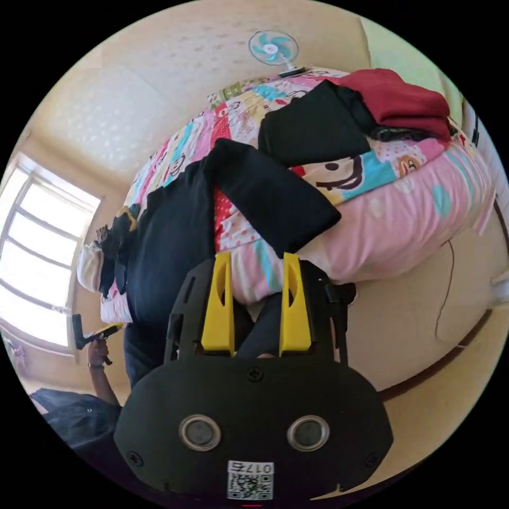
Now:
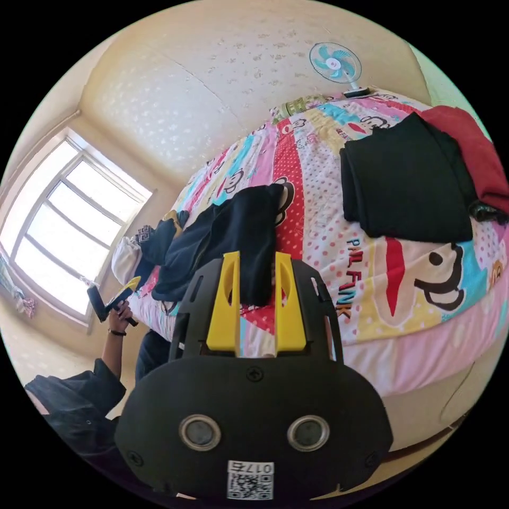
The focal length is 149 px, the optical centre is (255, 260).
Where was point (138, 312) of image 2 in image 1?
[113, 314]
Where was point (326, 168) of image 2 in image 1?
[250, 136]
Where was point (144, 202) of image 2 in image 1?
[94, 212]
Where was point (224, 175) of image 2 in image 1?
[168, 163]
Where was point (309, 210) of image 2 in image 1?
hidden
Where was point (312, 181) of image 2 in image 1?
hidden
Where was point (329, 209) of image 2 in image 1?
hidden
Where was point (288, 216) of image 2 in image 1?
hidden
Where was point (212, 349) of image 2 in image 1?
on the gripper
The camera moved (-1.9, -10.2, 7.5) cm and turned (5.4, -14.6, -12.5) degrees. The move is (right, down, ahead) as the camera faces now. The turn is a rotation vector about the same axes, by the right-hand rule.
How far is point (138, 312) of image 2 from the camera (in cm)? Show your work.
Same point in image 1: (113, 314)
Lens distortion: too large to triangulate
Depth by eye: about 64.3 cm
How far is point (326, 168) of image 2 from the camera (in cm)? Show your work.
Same point in image 1: (250, 136)
Lens distortion: too large to triangulate
Depth by eye: about 32.6 cm
